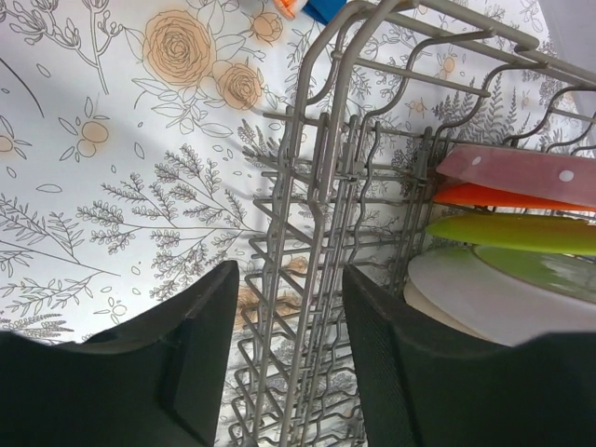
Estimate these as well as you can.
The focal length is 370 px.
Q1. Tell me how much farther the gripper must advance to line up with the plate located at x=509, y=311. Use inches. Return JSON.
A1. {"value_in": 1.0}

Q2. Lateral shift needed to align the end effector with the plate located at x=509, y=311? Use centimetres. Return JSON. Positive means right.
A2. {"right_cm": 14.1}

